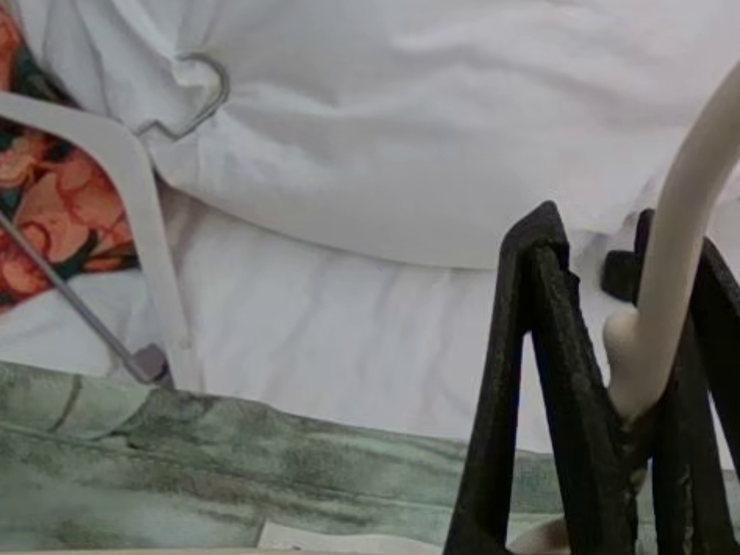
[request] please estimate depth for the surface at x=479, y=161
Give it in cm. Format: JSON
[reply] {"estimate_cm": 88.8}
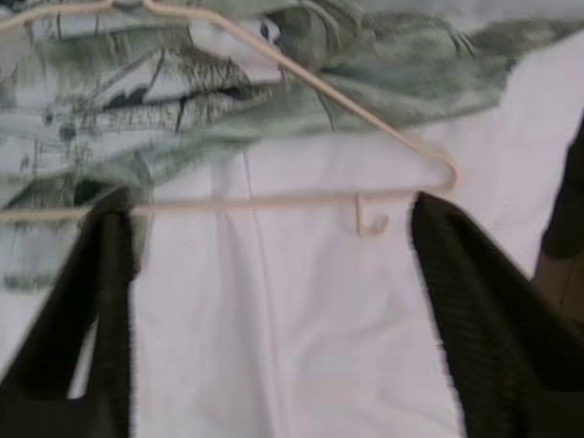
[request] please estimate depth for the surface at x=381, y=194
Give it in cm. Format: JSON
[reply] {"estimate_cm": 36.6}
